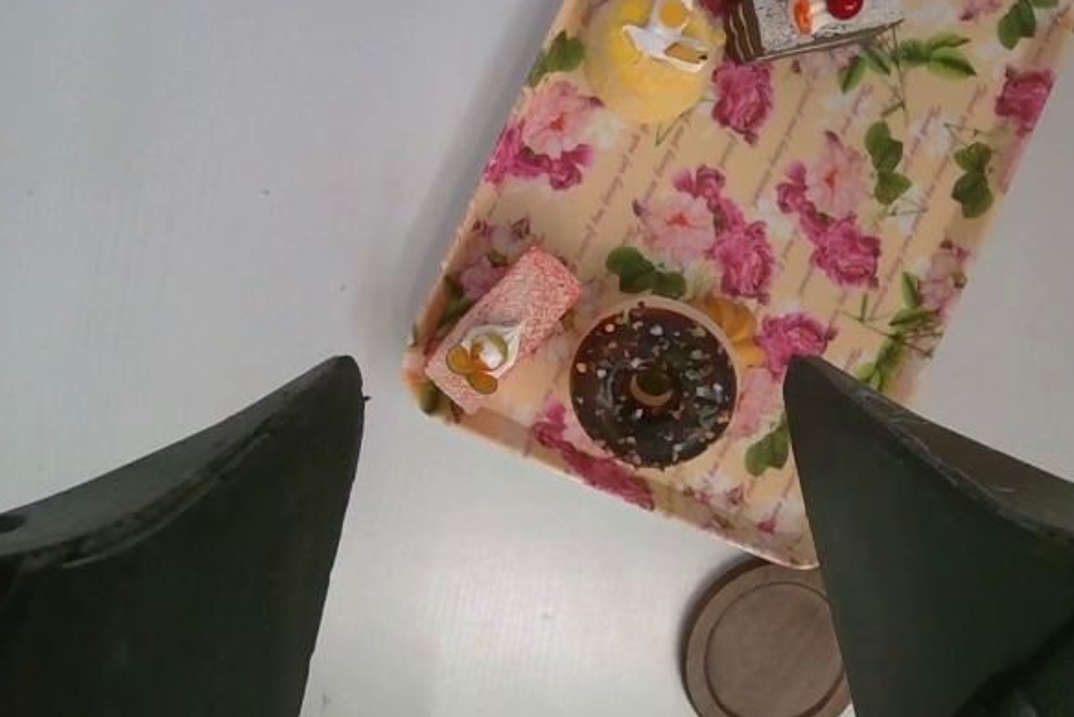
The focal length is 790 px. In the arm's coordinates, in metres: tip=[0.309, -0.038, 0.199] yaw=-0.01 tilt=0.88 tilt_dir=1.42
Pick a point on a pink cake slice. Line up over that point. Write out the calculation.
Pink cake slice: at (537, 290)
Where the gripper would land: (511, 320)
Gap right in the picture ≈ 0.010 m
Gap up in the picture ≈ 0.011 m
Picture right, in the arm's axes = (cos(yaw), sin(yaw)) = (cos(-0.01), sin(-0.01)) = (1.000, -0.010)
Picture up, in the arm's axes = (-sin(yaw), cos(yaw)) = (0.010, 1.000)
Move = gap right * picture right + gap up * picture up = 0.010 * (1.000, -0.010) + 0.011 * (0.010, 1.000) = (0.010, 0.011) m
New position = tip + move = (0.309, -0.038) + (0.010, 0.011) = (0.319, -0.027) m
Length of the move = sqrt(0.010^2 + 0.011^2) = 0.015 m
Lined up to begin with (within 0.02 m)? 0.015 < 0.02, so yes
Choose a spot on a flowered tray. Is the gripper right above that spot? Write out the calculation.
Flowered tray: at (793, 211)
Where the gripper would land: (511, 320)
Gap right in the picture ≈ 0.128 m
Gap up in the picture ≈ 0.044 m
Picture right, in the arm's axes = (cos(yaw), sin(yaw)) = (cos(-0.01), sin(-0.01)) = (1.000, -0.010)
Picture up, in the arm's axes = (-sin(yaw), cos(yaw)) = (0.010, 1.000)
Move = gap right * picture right + gap up * picture up = 0.128 * (1.000, -0.010) + 0.044 * (0.010, 1.000) = (0.128, 0.043) m
New position = tip + move = (0.309, -0.038) + (0.128, 0.043) = (0.437, 0.005) m
Length of the move = sqrt(0.128^2 + 0.043^2) = 0.135 m
Lined up (within 0.02 m)? 0.135 >= 0.02, so no
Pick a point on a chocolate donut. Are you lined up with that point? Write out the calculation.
Chocolate donut: at (651, 378)
Where the gripper would land: (511, 320)
Gap right in the picture ≈ 0.054 m
Gap up in the picture ≈ -0.023 m
Picture right, in the arm's axes = (cos(yaw), sin(yaw)) = (cos(-0.01), sin(-0.01)) = (1.000, -0.010)
Picture up, in the arm's axes = (-sin(yaw), cos(yaw)) = (0.010, 1.000)
Move = gap right * picture right + gap up * picture up = 0.054 * (1.000, -0.010) + (-0.023) * (0.010, 1.000) = (0.054, -0.024) m
New position = tip + move = (0.309, -0.038) + (0.054, -0.024) = (0.363, -0.062) m
Length of the move = sqrt(0.054^2 + (-0.024)^2) = 0.059 m
Lined up (within 0.02 m)? 0.059 >= 0.02, so no
